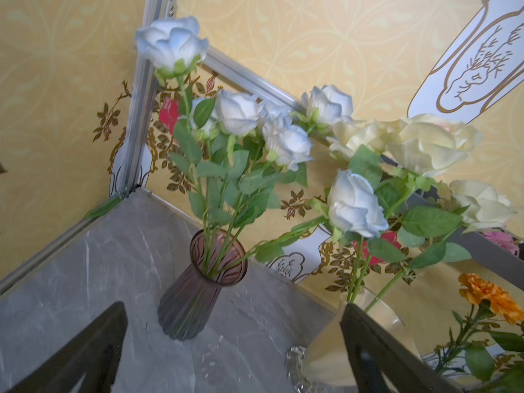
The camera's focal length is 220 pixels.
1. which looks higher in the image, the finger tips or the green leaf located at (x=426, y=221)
The green leaf located at (x=426, y=221).
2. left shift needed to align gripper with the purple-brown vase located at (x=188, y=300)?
Yes.
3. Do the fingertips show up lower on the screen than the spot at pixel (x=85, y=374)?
No.
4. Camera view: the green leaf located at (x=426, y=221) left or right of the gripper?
Right.
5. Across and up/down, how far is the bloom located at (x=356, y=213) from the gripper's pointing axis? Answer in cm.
Right: 13.6 cm, down: 3.9 cm.
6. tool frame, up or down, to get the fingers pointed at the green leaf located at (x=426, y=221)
Down.
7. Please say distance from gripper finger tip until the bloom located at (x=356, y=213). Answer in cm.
19.8 cm.
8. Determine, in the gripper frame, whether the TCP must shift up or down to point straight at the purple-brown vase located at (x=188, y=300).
Down.
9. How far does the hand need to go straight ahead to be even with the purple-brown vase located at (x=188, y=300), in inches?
7.5 in.
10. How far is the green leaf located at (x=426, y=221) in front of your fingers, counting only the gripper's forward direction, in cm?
14.6 cm.
